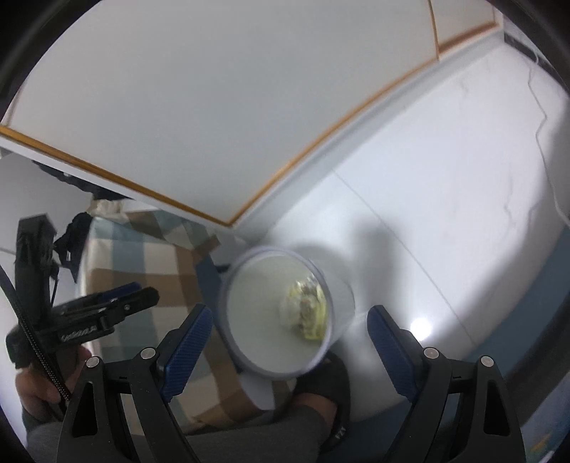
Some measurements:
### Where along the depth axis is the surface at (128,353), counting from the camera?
About 202 millimeters.

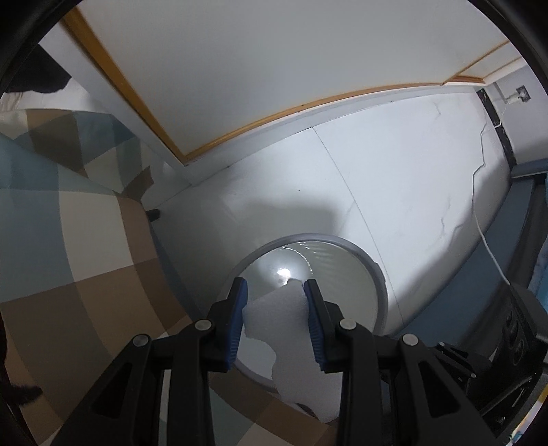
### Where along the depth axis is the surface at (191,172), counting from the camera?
About 312 millimeters.

